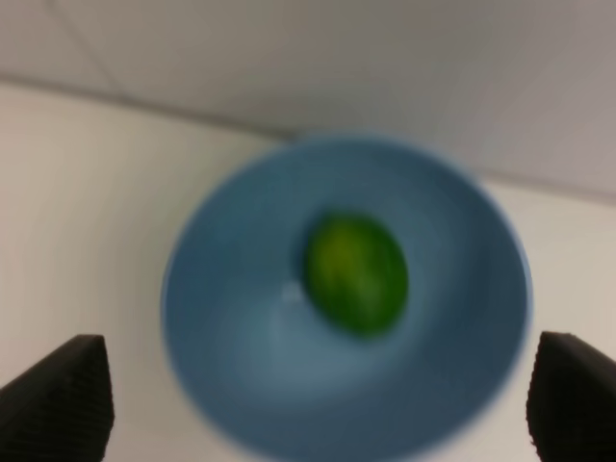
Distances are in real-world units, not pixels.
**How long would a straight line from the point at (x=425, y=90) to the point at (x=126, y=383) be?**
10.4 inches

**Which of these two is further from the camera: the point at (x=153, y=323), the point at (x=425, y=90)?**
the point at (x=153, y=323)

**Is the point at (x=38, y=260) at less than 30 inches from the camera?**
yes

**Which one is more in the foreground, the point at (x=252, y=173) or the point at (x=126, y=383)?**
the point at (x=252, y=173)

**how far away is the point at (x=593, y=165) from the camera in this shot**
14.1 inches

